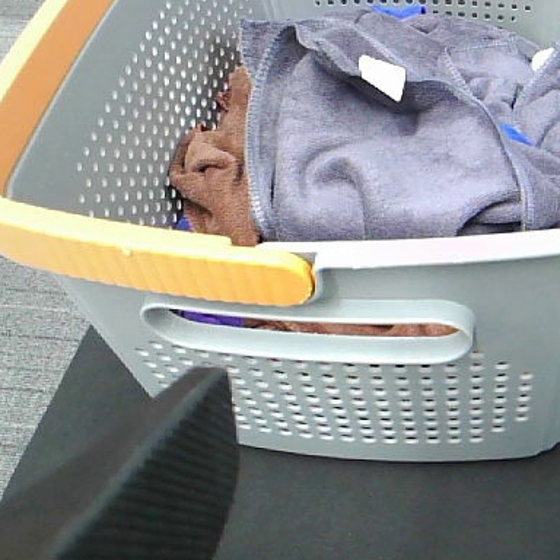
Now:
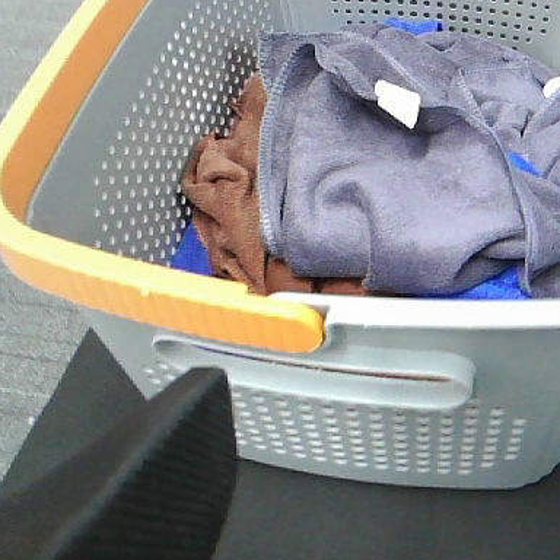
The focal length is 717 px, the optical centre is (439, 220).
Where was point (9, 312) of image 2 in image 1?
[16, 347]
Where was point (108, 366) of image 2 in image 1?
[107, 366]
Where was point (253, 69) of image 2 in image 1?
[237, 63]
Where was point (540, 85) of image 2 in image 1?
[527, 60]
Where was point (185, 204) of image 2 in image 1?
[176, 198]
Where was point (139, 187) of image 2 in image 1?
[125, 176]
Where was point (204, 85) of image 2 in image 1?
[188, 77]
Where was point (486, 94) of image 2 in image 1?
[473, 71]
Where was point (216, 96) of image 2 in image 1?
[201, 90]
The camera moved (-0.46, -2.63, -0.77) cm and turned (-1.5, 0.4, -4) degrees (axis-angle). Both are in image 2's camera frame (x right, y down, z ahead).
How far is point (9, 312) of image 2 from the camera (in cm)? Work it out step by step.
Match in image 1: (16, 347)
Lens distortion: too large to triangulate
Estimated depth: about 129.4 cm
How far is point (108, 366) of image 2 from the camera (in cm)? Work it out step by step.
Match in image 1: (107, 366)
Lens distortion: small
With the camera's turn undone = (107, 366) rotated by (1.5, -0.4, 4) degrees = (94, 323)
Disparity in y = 323 - 366 = -43 px
Pixels from centre = 323 - 220 = 103 px
Depth = (focal length * move down - pixels from centre * move ahead) / disparity = (717 * (-2.63) - 103 * (-0.77)) / (-43) = (-1885.71 - (-79.31)) / (-43) = -1806.4 / (-43) = 42.0 cm
